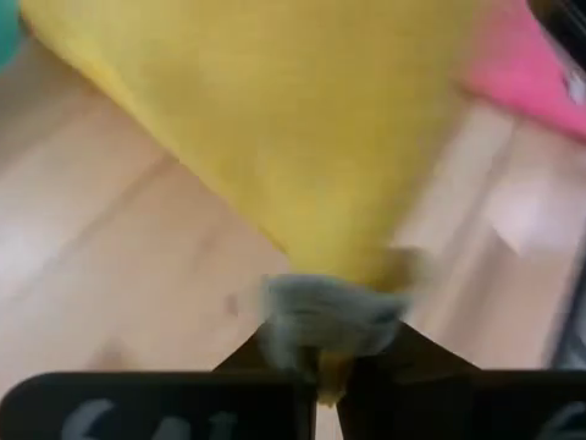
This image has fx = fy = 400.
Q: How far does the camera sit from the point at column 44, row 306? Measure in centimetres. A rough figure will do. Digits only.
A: 17
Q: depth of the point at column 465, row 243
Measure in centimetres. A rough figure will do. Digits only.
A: 27
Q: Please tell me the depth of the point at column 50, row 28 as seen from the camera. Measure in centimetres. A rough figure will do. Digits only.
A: 19
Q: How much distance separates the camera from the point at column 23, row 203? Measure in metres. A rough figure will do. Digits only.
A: 0.17
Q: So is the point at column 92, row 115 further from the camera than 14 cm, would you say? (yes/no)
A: yes
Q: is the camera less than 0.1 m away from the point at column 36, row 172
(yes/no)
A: no
